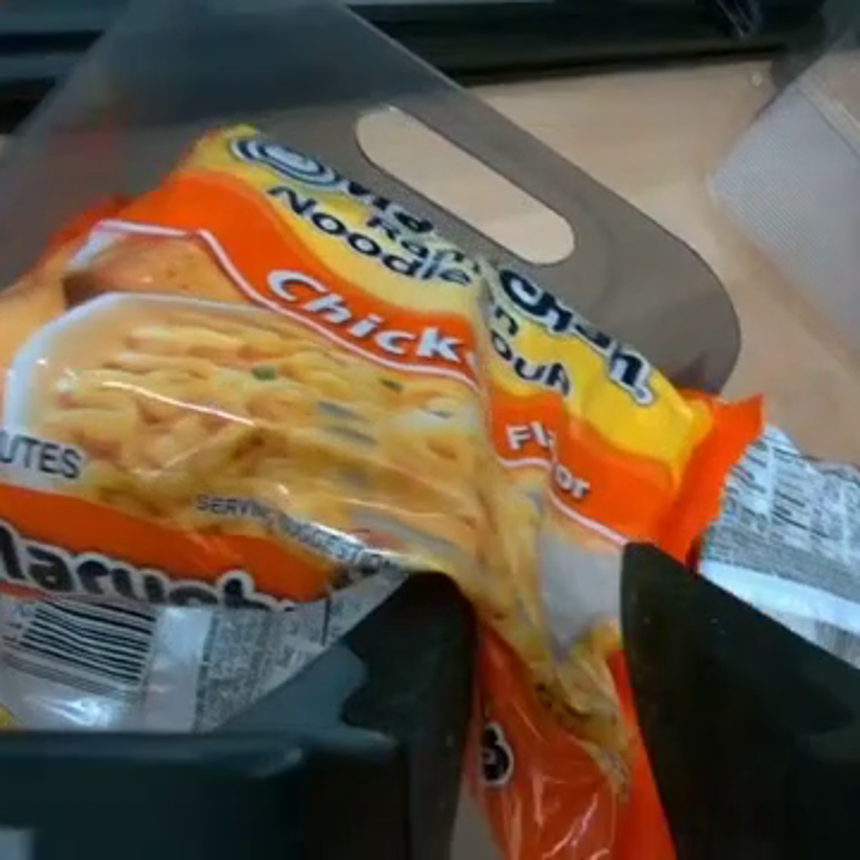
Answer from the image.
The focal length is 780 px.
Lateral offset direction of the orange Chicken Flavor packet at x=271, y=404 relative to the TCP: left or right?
left
